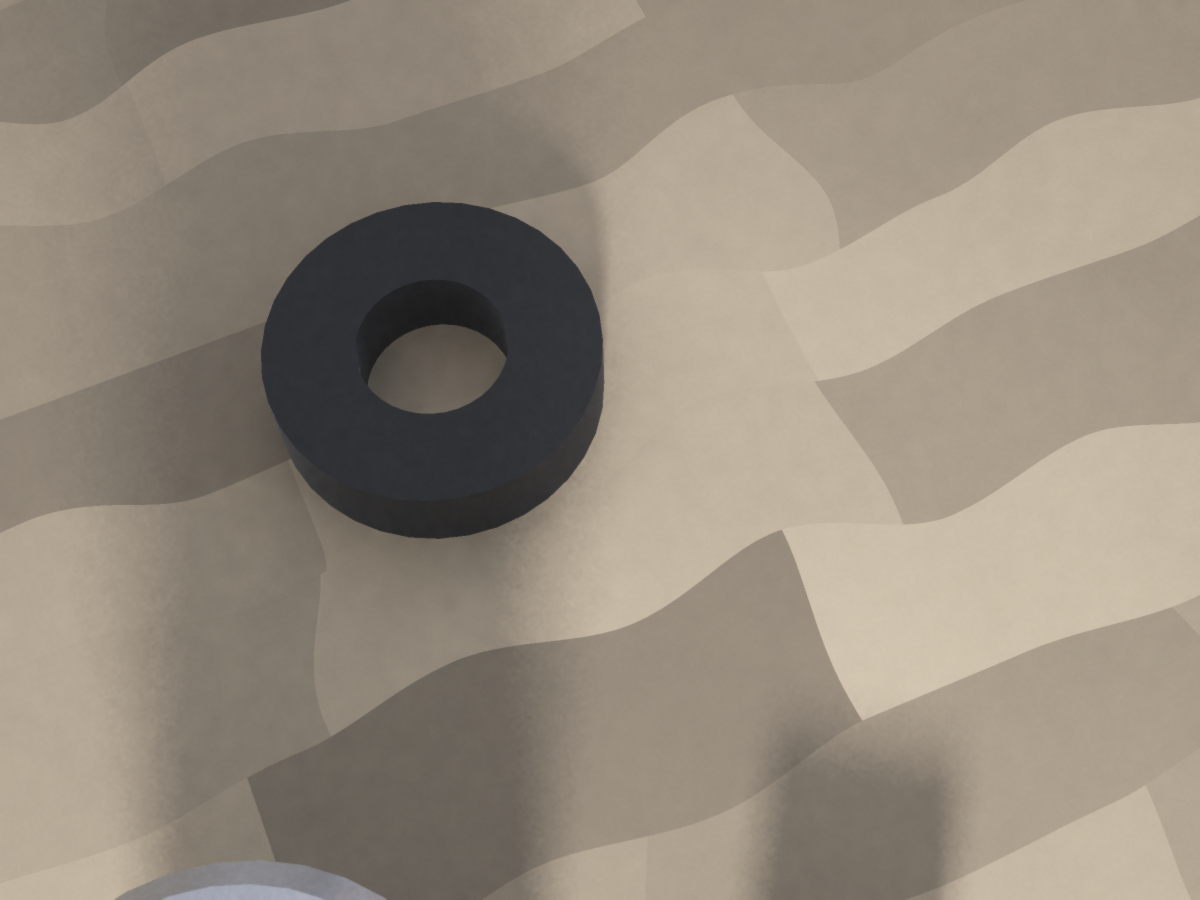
Quick check: how far is the spot at <116, 369> from the spot at <471, 287> in cm? -> 8.2 centimeters or so.
Does the gap between the lens and the spot at <38, 61> exceed 56 centimeters? -> No
Distance of the spot at <471, 287> from the lens in cm? -> The depth is 38.9 centimeters.
how far away is the spot at <266, 247> from the spot at <365, 733>
Report lengths in cm. -> Around 11.8 centimeters, point to point.
